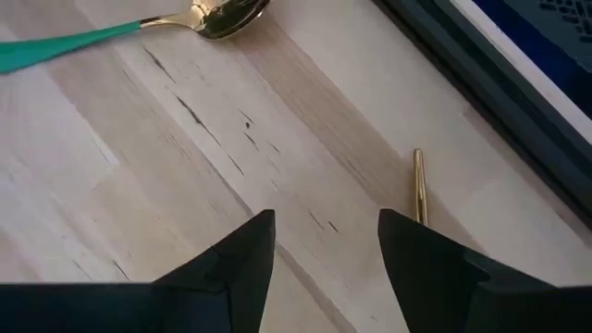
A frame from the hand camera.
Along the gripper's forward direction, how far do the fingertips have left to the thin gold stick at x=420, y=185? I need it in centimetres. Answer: Around 6.4 centimetres to go.
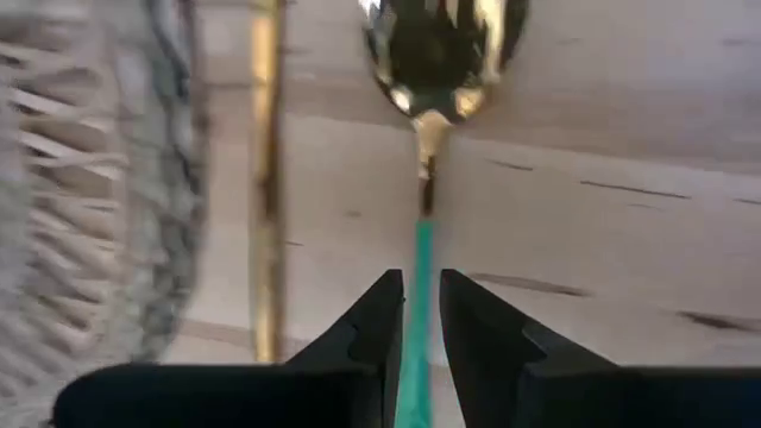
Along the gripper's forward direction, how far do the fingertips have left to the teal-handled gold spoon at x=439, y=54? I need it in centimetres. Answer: Around 2.1 centimetres to go.
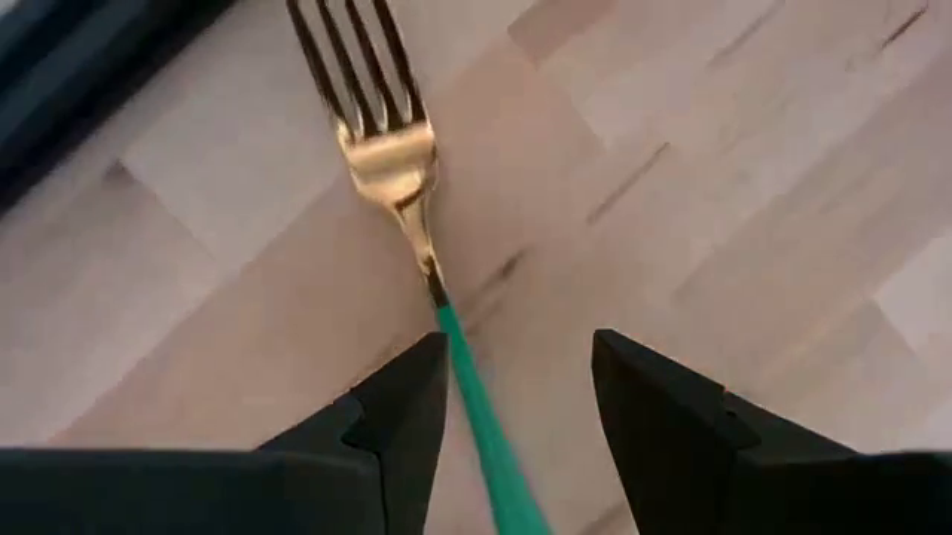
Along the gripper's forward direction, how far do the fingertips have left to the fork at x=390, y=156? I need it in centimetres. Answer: Around 3.9 centimetres to go.
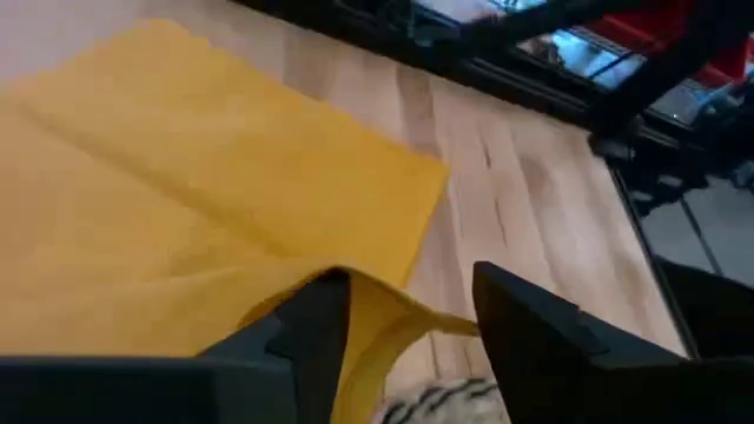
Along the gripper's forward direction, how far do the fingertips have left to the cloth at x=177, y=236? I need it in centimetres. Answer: Around 8.1 centimetres to go.
